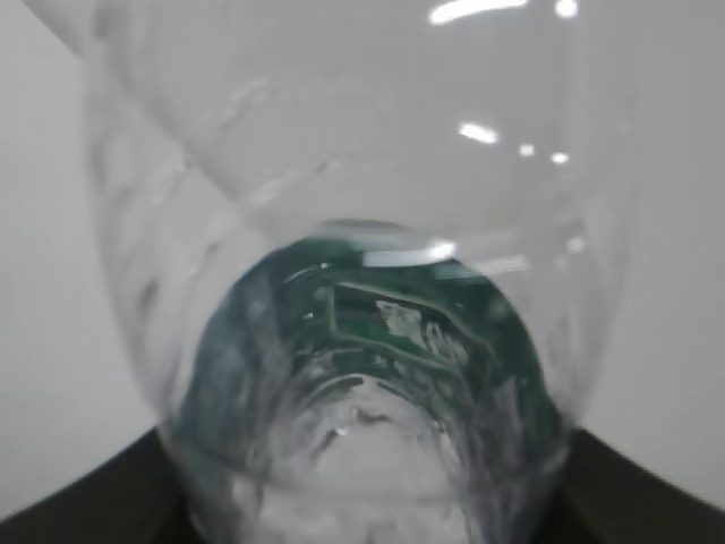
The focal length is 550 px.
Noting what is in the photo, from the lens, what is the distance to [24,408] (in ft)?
0.854

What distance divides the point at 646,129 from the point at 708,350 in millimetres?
174

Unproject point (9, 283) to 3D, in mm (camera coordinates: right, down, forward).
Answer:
(-194, 18, 307)

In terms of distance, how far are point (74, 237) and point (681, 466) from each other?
0.491 m

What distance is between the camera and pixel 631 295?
433mm

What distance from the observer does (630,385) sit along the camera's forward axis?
0.455 m

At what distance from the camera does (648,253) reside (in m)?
0.420

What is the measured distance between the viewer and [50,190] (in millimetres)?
382

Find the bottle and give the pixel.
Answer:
[363, 204]

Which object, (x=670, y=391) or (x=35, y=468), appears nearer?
(x=35, y=468)

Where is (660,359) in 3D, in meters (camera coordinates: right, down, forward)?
(0.232, 0.085, 0.440)

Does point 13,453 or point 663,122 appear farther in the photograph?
point 663,122

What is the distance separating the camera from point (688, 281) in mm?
416

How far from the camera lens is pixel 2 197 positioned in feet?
1.147

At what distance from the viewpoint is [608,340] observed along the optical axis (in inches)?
17.78

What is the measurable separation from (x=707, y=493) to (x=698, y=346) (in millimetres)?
129

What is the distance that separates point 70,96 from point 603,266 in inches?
18.15
